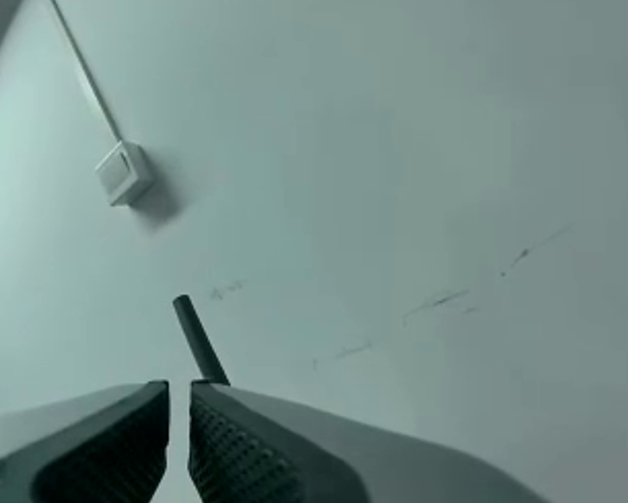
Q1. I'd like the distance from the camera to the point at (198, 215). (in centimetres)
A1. It's 46.7 centimetres away.

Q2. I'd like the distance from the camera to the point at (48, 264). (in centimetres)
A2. It's 58.1 centimetres away.

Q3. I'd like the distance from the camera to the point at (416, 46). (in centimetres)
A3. It's 37.3 centimetres away.

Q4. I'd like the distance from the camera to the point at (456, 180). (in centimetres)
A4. It's 39.0 centimetres away.

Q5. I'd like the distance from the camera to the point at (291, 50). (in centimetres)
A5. It's 40.3 centimetres away.

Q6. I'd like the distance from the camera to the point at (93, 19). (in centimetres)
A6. It's 45.6 centimetres away.

